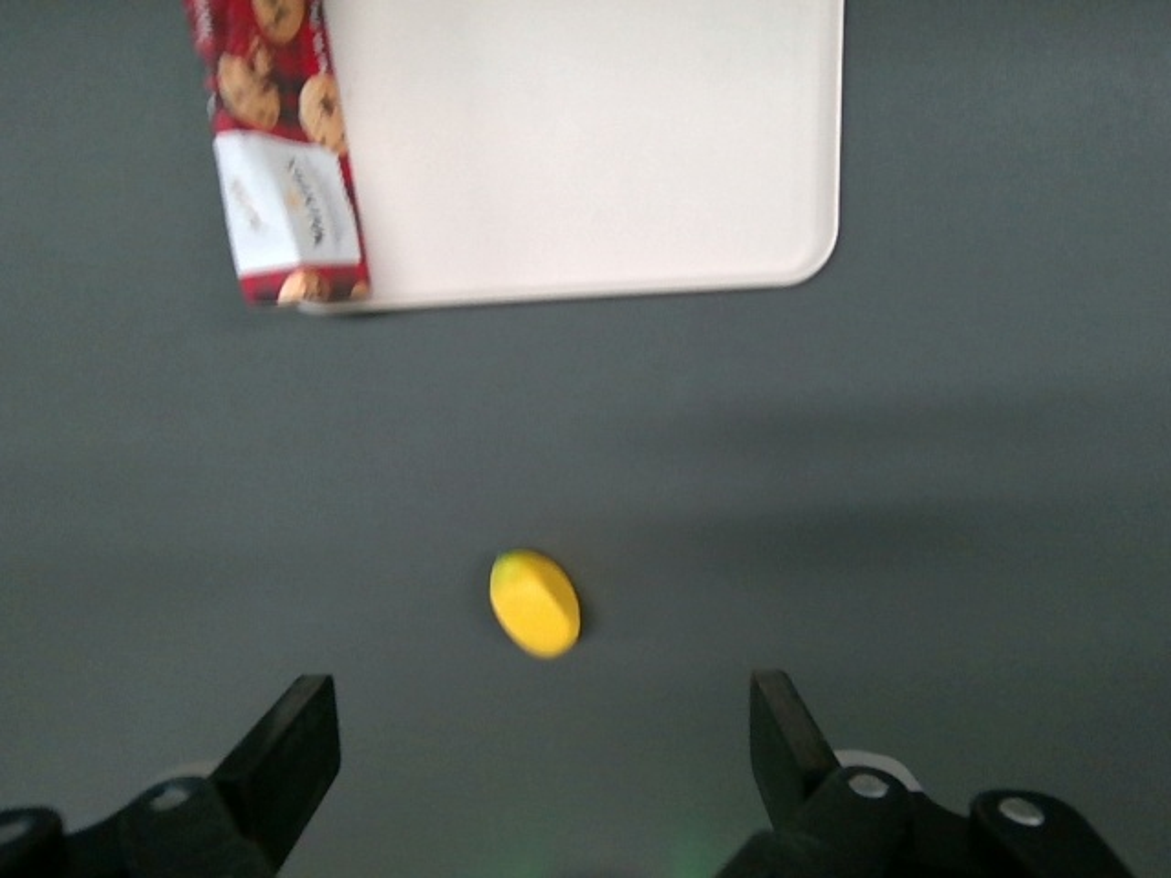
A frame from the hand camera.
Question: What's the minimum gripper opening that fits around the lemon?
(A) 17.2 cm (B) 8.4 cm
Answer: B

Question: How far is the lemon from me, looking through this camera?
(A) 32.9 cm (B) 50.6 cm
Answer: B

